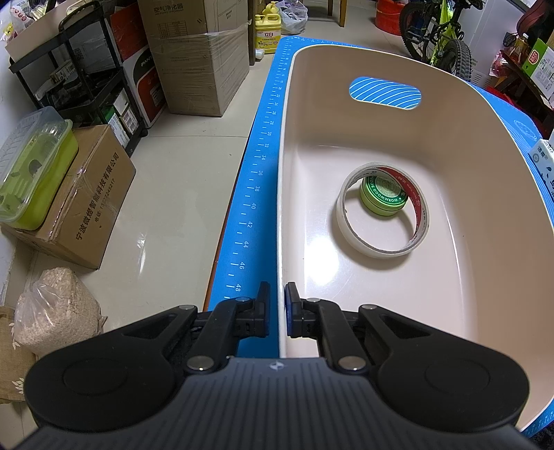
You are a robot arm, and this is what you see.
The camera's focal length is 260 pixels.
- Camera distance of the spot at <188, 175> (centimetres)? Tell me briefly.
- The z-distance from the camera to the spot at <188, 175> is 82.1 centimetres.
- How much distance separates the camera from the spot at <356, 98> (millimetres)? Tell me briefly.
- The estimated depth of the spot at <356, 98> from the camera is 334 millimetres.
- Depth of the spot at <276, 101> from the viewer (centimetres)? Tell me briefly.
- In this image, the depth of the spot at <276, 101> is roughly 31.3 centimetres.
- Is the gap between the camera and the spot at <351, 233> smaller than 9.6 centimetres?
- no
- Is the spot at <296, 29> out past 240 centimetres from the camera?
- no
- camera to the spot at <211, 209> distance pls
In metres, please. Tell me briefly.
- Measured from the camera, the spot at <211, 209> is 0.764 metres away.
